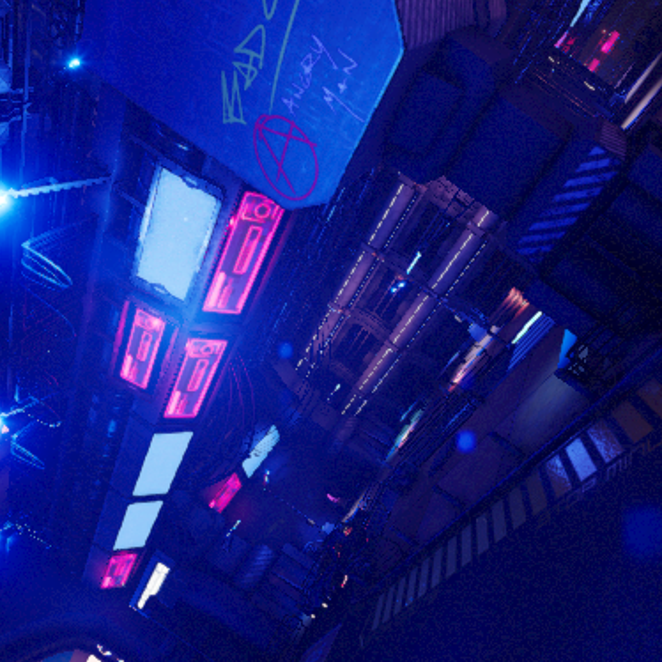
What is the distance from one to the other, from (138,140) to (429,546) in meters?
13.7

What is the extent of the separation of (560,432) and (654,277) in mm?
4293

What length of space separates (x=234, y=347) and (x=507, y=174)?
8.92 metres

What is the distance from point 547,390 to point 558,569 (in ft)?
24.5

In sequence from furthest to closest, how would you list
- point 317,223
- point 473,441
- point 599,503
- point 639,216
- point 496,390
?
1. point 317,223
2. point 496,390
3. point 473,441
4. point 639,216
5. point 599,503

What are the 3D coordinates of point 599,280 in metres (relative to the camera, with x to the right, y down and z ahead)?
(6.13, -1.10, 12.76)

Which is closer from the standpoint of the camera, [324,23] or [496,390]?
[324,23]

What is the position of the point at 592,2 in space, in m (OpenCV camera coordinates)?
(28.02, -34.61, 62.92)

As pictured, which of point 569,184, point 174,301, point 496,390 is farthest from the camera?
point 496,390

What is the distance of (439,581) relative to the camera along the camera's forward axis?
48.0 feet

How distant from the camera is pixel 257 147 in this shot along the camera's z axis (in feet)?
39.7

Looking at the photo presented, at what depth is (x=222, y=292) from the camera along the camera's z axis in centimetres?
1539

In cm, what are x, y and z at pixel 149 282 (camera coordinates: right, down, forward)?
(-463, -117, 1508)

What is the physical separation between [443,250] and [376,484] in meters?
14.4

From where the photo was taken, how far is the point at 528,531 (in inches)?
465

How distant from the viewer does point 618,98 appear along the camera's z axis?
47.4 m

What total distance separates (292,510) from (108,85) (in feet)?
98.5

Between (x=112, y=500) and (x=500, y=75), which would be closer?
(x=500, y=75)

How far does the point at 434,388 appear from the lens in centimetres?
3899

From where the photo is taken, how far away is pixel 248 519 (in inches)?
1401

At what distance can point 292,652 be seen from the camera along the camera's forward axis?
81.3ft

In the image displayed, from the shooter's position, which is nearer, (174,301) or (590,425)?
(590,425)

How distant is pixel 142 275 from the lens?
15.0 m
